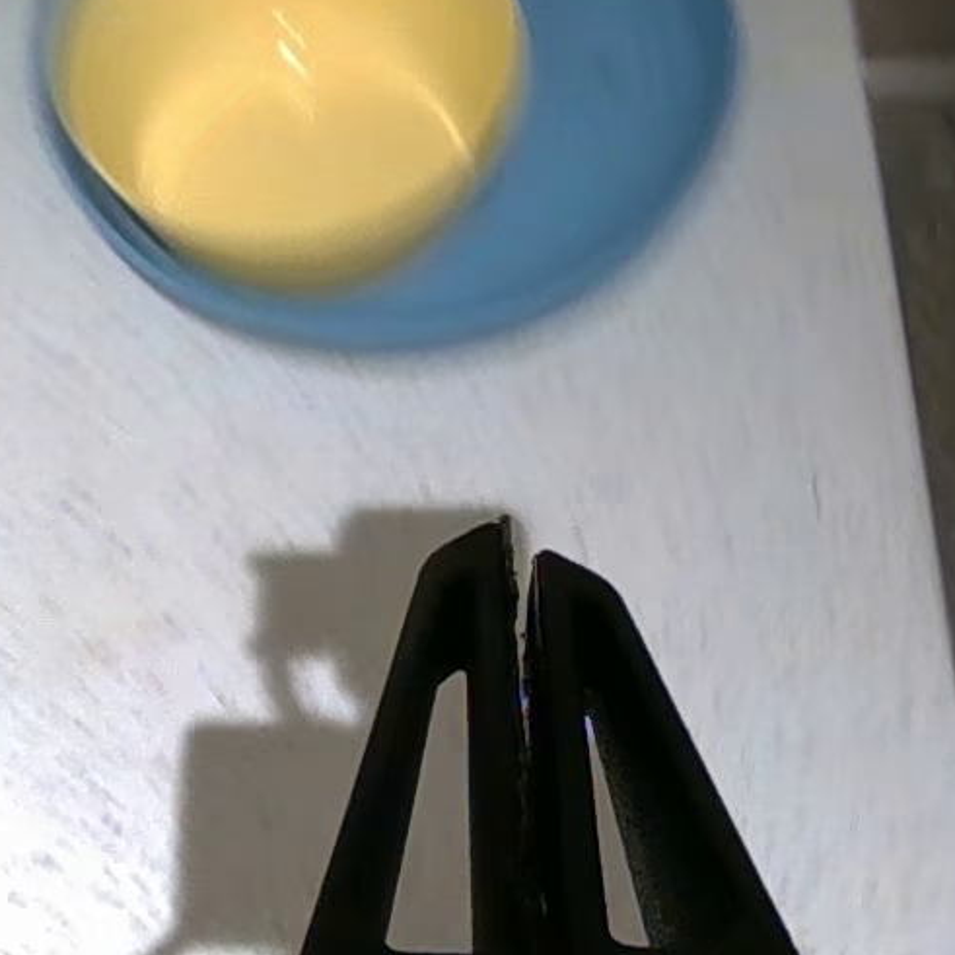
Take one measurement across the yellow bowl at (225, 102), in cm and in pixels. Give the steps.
Actual span ~ 12.0 cm
Edge pixels: (53, 102), (516, 102)
Span in the image = 516 - 53 = 463 px
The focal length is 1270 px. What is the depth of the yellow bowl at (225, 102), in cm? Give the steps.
Depth = focal length * actual span / span in the image = 1270 * 12.0 / 463 = 32.9 cm
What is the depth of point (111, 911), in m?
0.30
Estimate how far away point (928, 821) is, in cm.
30.7
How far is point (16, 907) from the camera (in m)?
0.30
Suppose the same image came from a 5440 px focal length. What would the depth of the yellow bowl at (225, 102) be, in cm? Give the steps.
Depth = focal length * actual span / span in the image = 5440 * 12.0 / 463 = 141.0 cm
